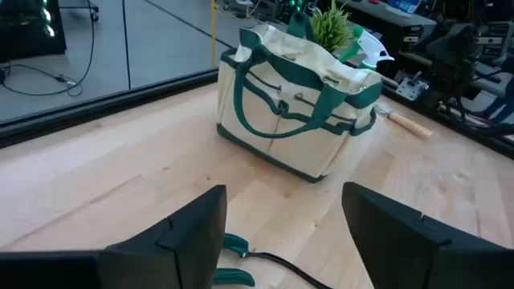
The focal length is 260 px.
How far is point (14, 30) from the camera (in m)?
1.764
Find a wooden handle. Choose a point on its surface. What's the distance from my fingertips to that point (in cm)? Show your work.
Where the fingertips would meet: pixel (283, 192), depth ~ 11.0 cm
Wooden handle: pixel (422, 132), depth ~ 56.1 cm
Ahead = object depth - fingertip depth = 56.1 - 11.0 = 45.1 cm
Right of the fingertips ~ 34.4 cm
Down from the fingertips ~ -5.1 cm
Distance = sqrt(ahead**2 + right**2 + down**2) = sqrt(45.1**2 + 34.4**2 + (-5.1)**2) = 57.0 cm
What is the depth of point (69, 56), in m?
2.027
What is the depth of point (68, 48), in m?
2.119
